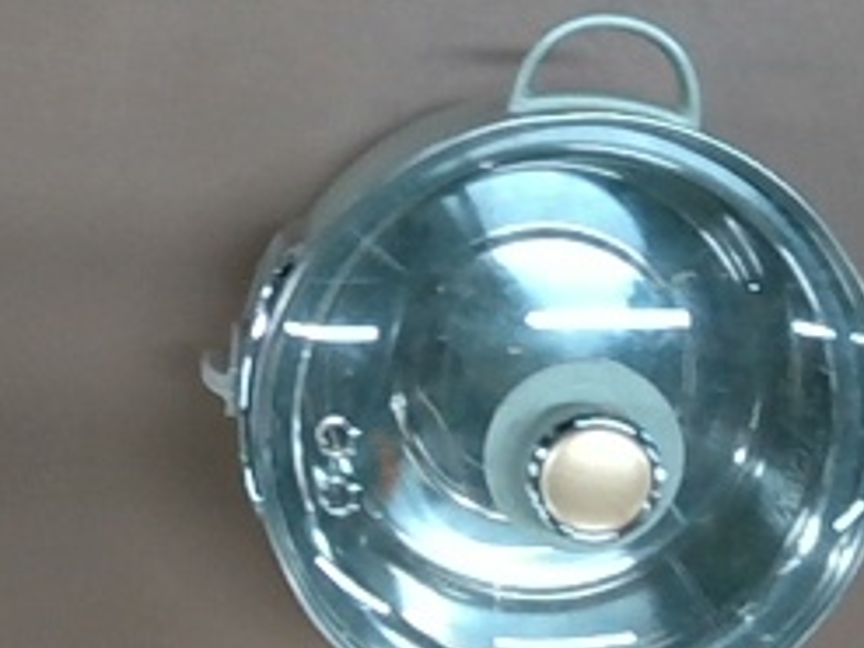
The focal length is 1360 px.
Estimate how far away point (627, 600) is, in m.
0.570
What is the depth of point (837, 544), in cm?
52.6
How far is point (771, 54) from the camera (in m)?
0.623
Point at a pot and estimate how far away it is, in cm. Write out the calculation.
Pixel: (550, 380)
Edges: (299, 594), (831, 239)
Span in pixels = √((831 − 299)² + (594 − 239)²) = 640 px
Physical span ≈ 24.2 cm
Distance = focal length × physical span / span in pixels = 1360 × 24.2 / 640 = 51.4 cm
